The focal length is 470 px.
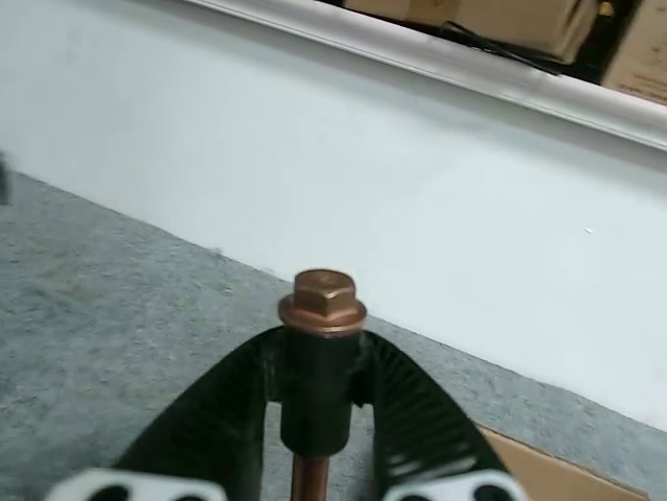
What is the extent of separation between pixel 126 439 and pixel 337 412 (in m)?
0.21

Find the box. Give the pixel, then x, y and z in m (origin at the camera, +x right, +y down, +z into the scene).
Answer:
(569, 477), at (0.144, 0.145, 0.302)

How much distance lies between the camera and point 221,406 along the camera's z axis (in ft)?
0.29

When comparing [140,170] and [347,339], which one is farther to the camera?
[140,170]

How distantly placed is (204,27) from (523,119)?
0.32m

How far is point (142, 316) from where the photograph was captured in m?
0.38

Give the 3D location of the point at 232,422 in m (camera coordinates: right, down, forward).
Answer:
(-0.021, 0.032, 0.087)

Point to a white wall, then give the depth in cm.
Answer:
[417, 177], 45.4 cm

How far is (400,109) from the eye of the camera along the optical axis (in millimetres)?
440

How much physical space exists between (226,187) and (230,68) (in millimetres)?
121

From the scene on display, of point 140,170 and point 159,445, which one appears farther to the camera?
point 140,170

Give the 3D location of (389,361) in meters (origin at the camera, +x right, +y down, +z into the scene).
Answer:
(0.010, 0.026, 0.112)

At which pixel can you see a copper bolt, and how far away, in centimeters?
[321, 301], 10.1 centimeters

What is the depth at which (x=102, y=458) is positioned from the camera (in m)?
0.26

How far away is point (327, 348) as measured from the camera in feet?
0.34

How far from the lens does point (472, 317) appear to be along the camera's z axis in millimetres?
480

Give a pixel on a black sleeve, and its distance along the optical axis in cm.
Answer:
[316, 397], 10.9 cm

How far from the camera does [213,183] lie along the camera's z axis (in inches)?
20.18

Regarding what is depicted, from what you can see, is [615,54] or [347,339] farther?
[615,54]

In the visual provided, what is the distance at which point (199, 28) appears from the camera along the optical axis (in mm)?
470

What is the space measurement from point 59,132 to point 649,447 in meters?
0.70
